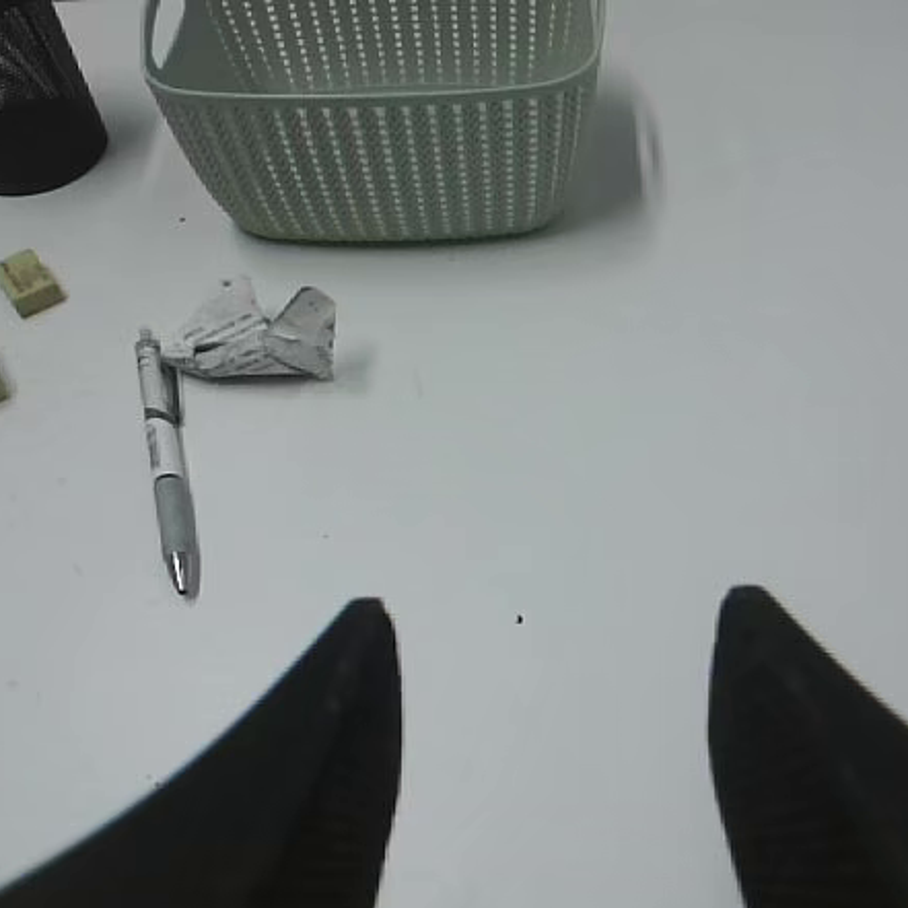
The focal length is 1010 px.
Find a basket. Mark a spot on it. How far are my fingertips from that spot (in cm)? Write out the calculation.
Where the fingertips would meet: at (558, 667), depth ≈ 12.1 cm
Basket: at (328, 118), depth ≈ 43.4 cm
Ahead = object depth − fingertip depth = 43.4 − 12.1 = 31.3 cm
Right of the fingertips ≈ -10.1 cm
Down from the fingertips ≈ -16.9 cm
Distance = √(ahead² + right² + down²) = √(31.3² + (-10.1)² + (-16.9)²) = 37.0 cm
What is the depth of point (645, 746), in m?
0.341
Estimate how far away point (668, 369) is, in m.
0.447
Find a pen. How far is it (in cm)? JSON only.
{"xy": [159, 392], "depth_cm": 44.2}
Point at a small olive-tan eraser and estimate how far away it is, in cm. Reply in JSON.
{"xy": [21, 276], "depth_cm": 47.9}
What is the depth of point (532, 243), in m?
0.503
